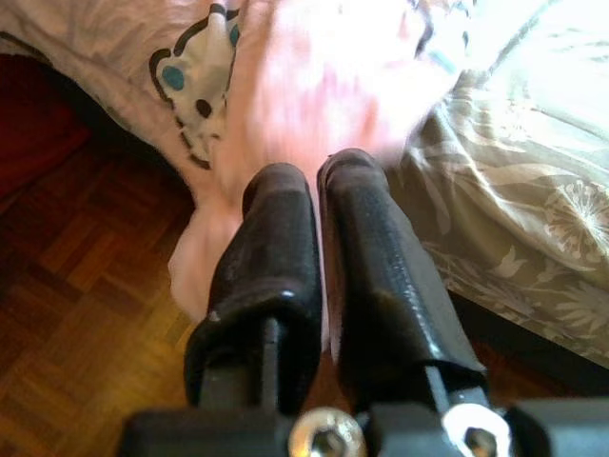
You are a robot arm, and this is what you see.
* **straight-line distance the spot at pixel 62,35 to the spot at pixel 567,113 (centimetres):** 59.8
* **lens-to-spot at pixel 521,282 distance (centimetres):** 46.3
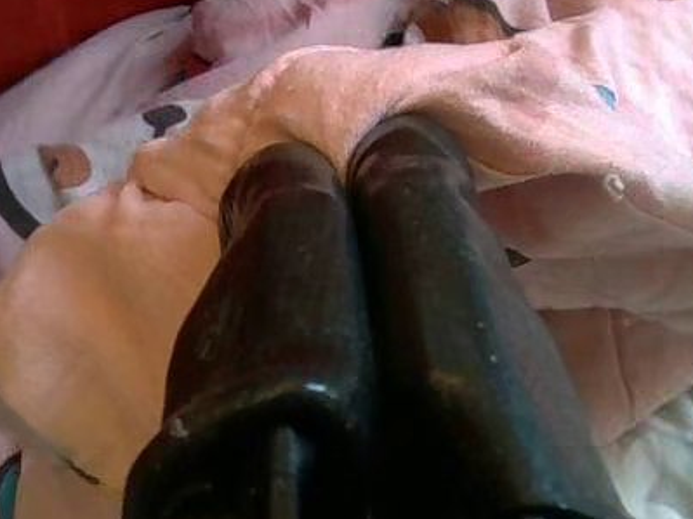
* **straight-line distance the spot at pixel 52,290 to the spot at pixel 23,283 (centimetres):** 0.5
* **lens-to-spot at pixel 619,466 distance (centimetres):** 29.5
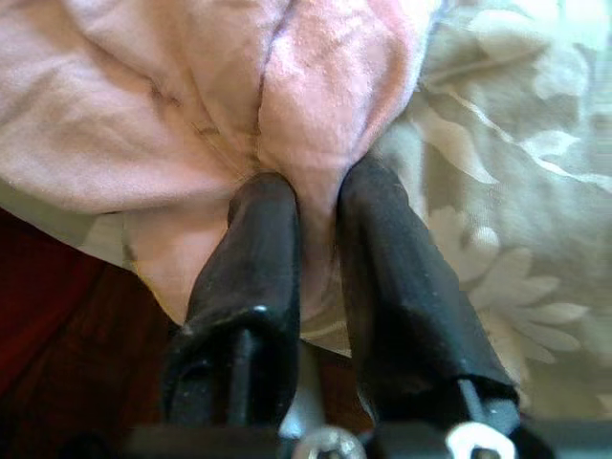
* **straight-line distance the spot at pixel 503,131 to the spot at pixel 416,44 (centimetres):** 3.4
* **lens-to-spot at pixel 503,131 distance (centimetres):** 10.1
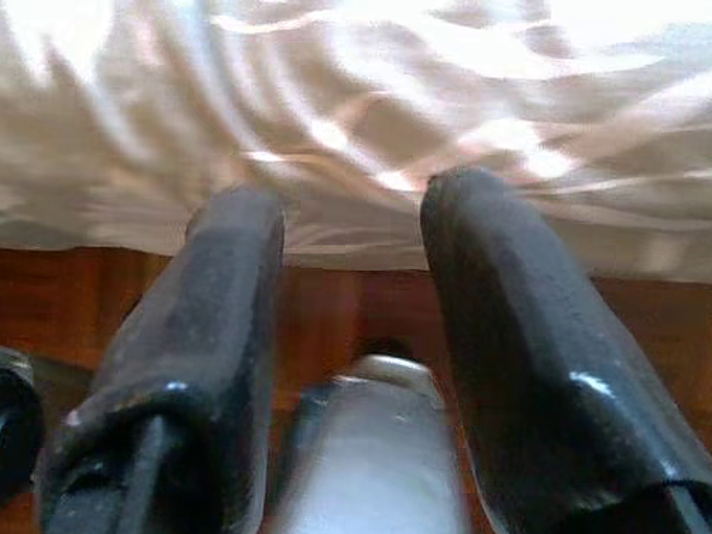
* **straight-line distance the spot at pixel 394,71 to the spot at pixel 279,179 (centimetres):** 8.8
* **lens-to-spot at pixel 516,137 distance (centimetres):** 30.2
